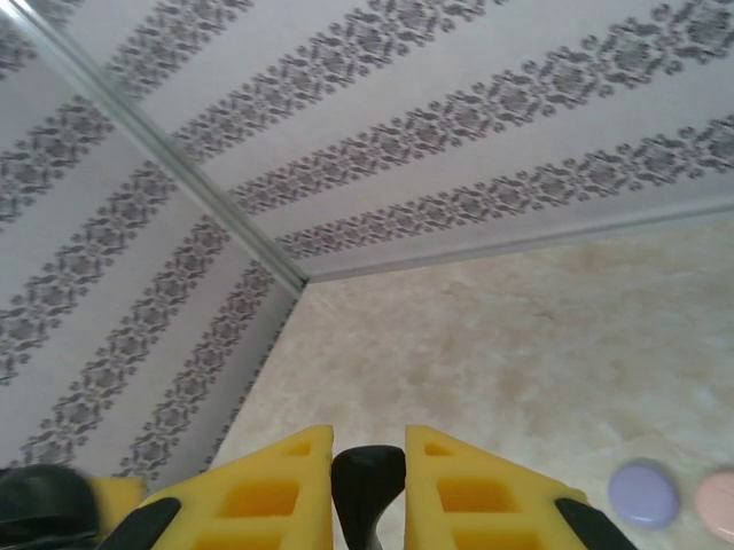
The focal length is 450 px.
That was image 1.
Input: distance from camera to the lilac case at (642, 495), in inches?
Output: about 14.1 in
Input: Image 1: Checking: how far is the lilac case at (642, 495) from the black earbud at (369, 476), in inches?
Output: about 14.8 in
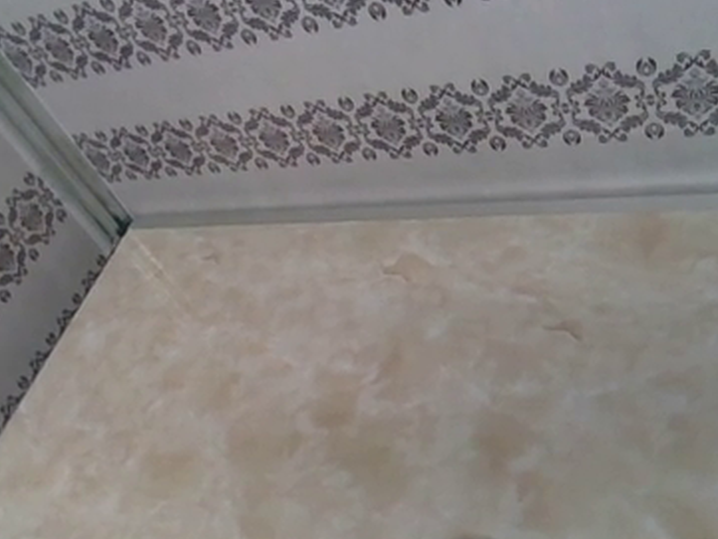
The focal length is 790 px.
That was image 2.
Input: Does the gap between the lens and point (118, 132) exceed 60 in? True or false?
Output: false
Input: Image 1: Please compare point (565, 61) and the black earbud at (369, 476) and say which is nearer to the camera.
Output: the black earbud at (369, 476)
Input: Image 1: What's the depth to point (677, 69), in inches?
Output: about 16.9 in
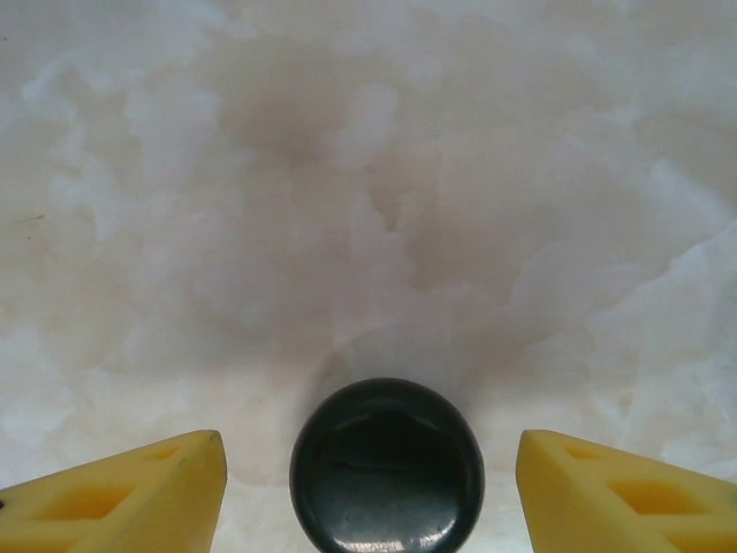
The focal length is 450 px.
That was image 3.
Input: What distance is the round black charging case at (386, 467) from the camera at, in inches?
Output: about 4.2 in
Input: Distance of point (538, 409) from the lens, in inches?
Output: about 4.9 in
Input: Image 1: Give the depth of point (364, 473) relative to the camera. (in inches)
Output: about 3.5 in
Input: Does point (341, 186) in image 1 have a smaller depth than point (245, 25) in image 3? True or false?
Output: false
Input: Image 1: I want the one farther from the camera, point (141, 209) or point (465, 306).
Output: point (141, 209)
